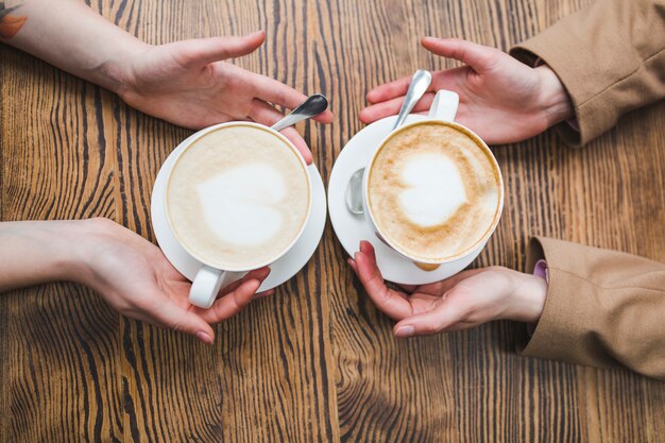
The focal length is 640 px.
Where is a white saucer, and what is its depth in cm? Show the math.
Pixel: (276, 268)
Endpoints: (153, 221), (319, 240)
Apparent span = √((319 − 153)² + (240 − 221)²) = 167 px
Physical span ≈ 13.8 cm
Distance from the camera = focal length × physical span ÷ apparent span = 640 × 13.8 ÷ 167 = 52.9 cm
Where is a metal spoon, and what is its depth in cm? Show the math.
Pixel: (404, 113)
Endpoints: (346, 208), (427, 71)
Apparent span = √((427 − 346)² + (208 − 71)²) = 159 px
Physical span ≈ 13.3 cm
Distance from the camera = focal length × physical span ÷ apparent span = 640 × 13.3 ÷ 159 = 53.5 cm
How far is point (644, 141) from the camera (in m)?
0.603
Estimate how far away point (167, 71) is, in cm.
51.5
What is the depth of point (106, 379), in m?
0.562
